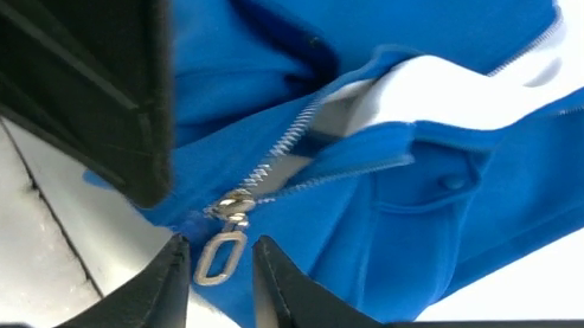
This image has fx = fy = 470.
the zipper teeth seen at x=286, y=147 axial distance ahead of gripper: 1.7 inches.
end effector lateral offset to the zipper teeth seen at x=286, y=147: 1.0 inches to the right.
